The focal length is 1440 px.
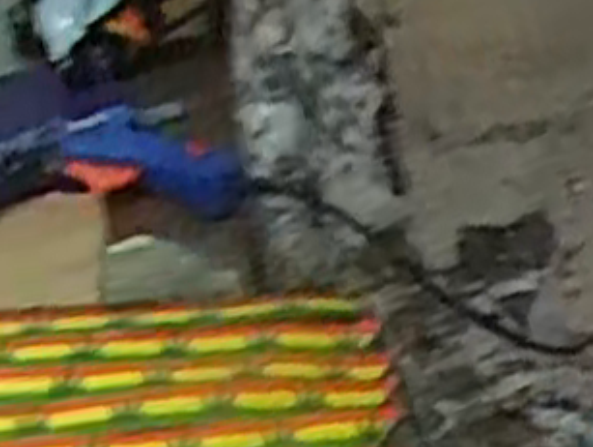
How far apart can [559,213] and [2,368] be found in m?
0.292

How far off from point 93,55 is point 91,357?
0.989ft

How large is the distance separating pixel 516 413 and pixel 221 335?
251 millimetres

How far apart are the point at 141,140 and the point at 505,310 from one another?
199 mm

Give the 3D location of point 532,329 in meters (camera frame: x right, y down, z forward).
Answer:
(0.118, 0.053, 0.721)

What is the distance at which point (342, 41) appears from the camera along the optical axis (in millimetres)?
656

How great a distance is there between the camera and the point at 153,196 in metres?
0.665

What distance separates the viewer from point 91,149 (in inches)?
27.17

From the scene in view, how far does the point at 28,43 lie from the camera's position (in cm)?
81.9

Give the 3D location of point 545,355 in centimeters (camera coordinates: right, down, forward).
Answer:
(12.4, 6.6, 72.0)

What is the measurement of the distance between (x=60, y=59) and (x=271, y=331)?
301mm

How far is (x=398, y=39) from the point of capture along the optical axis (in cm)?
64.1

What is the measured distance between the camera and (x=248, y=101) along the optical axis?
0.757 metres

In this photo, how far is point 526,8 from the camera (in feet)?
2.115

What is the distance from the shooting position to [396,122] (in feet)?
2.183

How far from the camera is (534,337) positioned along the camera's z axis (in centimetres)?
72.3

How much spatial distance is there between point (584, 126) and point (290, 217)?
162 millimetres

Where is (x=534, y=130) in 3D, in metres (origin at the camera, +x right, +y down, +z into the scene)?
(0.111, -0.043, 0.675)
